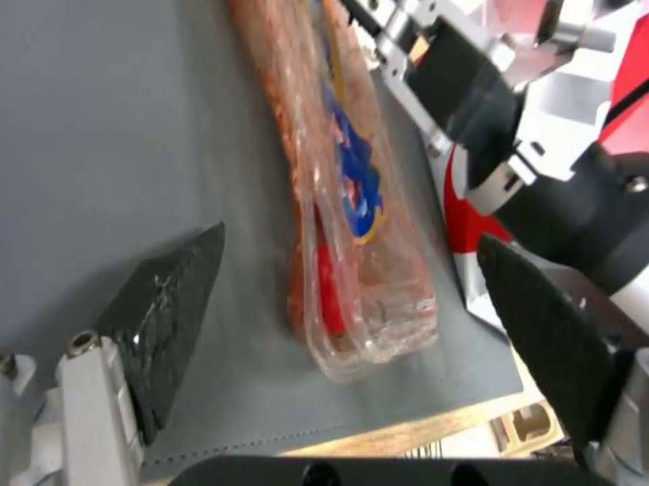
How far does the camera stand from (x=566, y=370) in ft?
0.27

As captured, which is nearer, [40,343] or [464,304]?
[40,343]

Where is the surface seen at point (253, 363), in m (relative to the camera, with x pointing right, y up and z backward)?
(-0.027, -0.034, -0.126)

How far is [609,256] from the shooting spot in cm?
13.8

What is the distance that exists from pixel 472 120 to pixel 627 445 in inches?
4.10

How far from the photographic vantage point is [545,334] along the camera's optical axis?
0.288 feet

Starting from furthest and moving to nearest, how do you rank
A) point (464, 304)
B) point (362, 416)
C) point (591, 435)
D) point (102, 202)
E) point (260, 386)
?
point (464, 304)
point (362, 416)
point (260, 386)
point (102, 202)
point (591, 435)

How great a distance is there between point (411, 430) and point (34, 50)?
21.1cm

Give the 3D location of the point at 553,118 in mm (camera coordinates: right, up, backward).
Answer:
(96, 39, -136)

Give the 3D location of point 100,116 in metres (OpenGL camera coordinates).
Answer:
(-0.075, 0.032, -0.110)

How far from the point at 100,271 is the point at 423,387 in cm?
19.3

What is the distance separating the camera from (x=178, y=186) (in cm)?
12.6

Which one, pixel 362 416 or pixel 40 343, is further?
pixel 362 416

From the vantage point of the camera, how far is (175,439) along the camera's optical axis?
0.321ft

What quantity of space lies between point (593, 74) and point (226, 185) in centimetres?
15.5

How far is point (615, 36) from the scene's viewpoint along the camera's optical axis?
0.13 meters

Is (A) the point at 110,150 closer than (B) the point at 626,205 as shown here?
Yes

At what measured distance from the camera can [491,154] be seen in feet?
0.51

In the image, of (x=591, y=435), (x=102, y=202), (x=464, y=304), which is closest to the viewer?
(x=591, y=435)

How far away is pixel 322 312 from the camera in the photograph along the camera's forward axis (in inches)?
5.34

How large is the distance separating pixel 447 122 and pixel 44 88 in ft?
0.48

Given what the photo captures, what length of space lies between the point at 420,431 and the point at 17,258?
200 millimetres

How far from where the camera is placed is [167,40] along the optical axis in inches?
5.72
